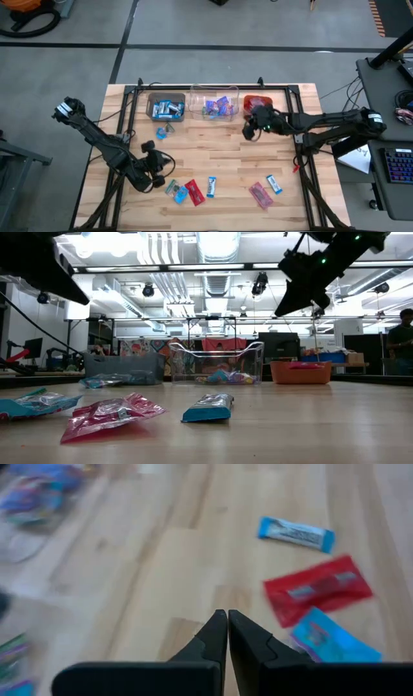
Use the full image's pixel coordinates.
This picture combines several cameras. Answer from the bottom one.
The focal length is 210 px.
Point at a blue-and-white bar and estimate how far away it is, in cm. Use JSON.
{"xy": [296, 533], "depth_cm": 26.3}
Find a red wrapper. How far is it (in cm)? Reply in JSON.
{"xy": [319, 590], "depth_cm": 22.7}
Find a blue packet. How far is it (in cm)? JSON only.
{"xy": [332, 644], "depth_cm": 20.0}
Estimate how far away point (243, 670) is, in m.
0.075
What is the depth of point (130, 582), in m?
0.259
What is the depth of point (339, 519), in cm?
28.0
